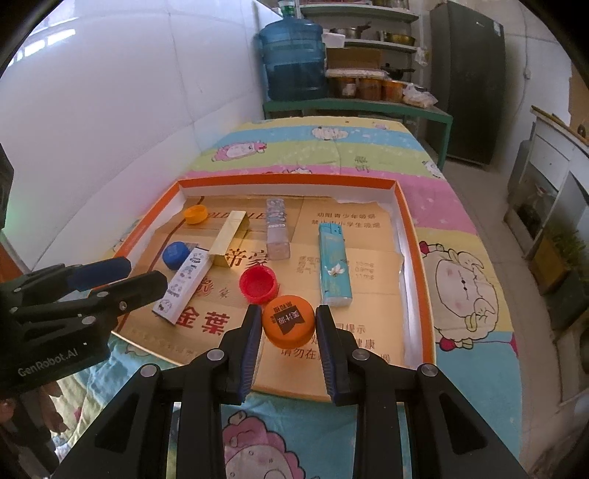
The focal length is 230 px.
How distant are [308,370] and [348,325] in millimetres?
45

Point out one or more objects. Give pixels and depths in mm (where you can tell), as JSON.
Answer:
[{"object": "orange bottle cap", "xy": [289, 321], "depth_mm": 116}, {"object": "cartoon-print bedspread", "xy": [331, 147], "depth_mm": 397}, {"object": "blue water jug", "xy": [295, 63]}, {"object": "orange-rimmed tray", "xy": [287, 181], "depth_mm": 270}]

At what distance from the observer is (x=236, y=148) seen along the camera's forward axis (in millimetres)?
457

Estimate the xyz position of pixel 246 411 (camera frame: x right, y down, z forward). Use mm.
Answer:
(-29, 107, 123)

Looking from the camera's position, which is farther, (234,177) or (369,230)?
(234,177)

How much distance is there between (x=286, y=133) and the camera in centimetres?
48.3

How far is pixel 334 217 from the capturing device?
246mm

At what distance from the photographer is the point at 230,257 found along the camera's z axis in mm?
215

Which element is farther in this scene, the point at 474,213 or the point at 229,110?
the point at 474,213

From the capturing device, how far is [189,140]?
17.07 inches

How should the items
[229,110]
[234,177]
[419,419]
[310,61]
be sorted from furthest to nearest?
1. [310,61]
2. [229,110]
3. [234,177]
4. [419,419]

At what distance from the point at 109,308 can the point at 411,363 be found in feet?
0.620

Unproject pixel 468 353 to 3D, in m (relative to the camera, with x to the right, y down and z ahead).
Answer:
(0.143, 0.081, 0.125)

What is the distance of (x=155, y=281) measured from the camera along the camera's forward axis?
0.403 feet

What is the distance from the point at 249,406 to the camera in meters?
0.125

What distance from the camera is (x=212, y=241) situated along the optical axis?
0.231 m

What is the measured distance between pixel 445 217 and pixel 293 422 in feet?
0.897

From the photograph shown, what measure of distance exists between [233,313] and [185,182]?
22.2 centimetres
